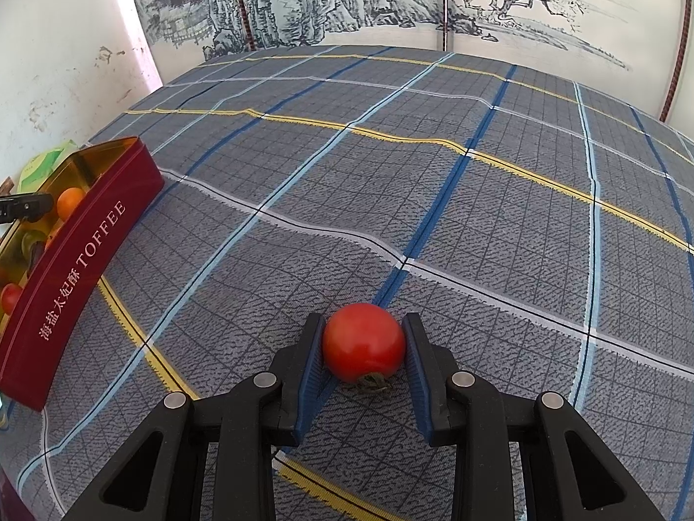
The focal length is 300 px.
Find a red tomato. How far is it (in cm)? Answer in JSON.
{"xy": [363, 340], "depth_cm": 10.0}
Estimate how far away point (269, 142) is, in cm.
24.6
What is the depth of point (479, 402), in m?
0.06
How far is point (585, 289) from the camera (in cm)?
13.0
